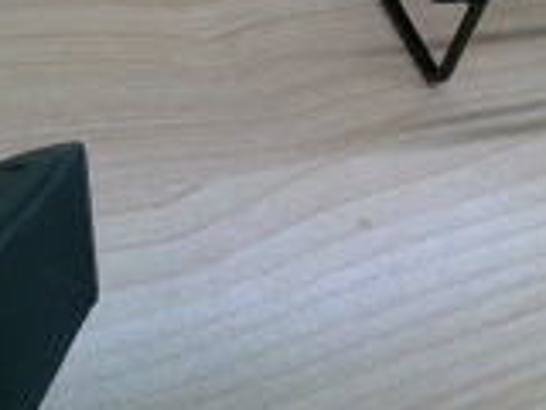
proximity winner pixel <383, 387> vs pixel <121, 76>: Pixel <383, 387>
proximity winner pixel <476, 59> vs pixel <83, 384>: Pixel <83, 384>
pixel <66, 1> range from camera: 21.0cm
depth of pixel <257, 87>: 20.6cm
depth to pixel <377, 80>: 21.6cm
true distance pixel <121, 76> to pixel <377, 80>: 7.4cm
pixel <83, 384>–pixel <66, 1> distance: 11.1cm
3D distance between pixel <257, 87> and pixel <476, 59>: 7.4cm
